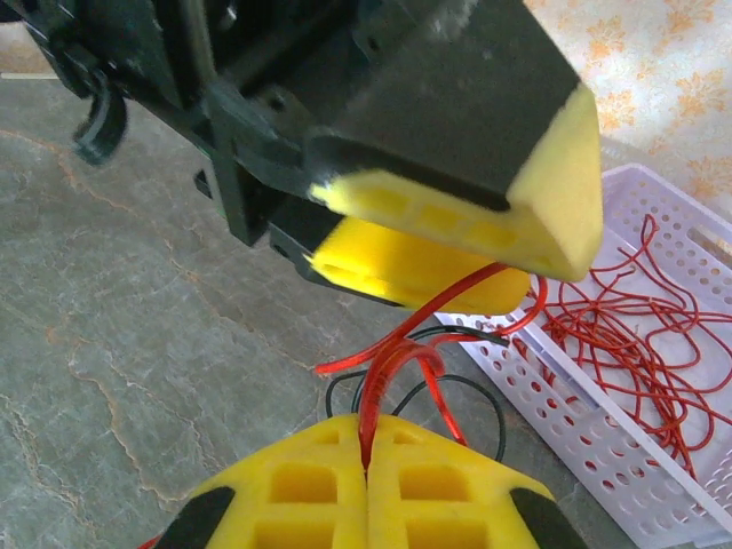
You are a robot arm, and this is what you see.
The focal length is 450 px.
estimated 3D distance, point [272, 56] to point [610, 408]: 26.7 cm
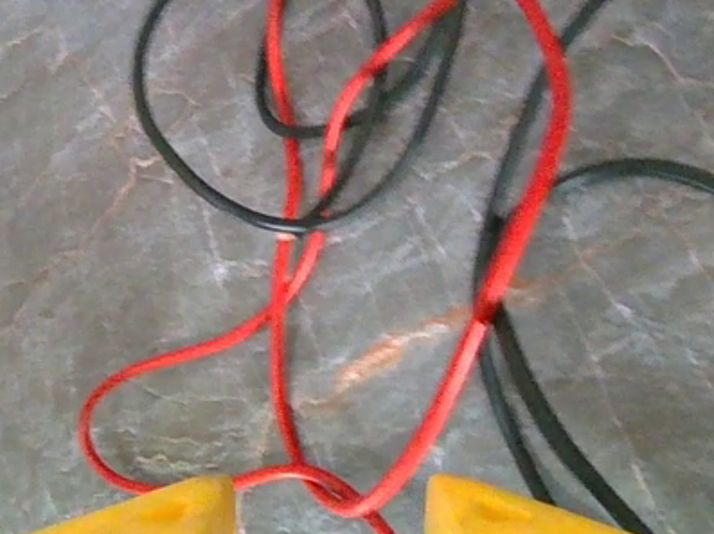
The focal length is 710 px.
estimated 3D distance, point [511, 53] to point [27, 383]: 19.3 cm
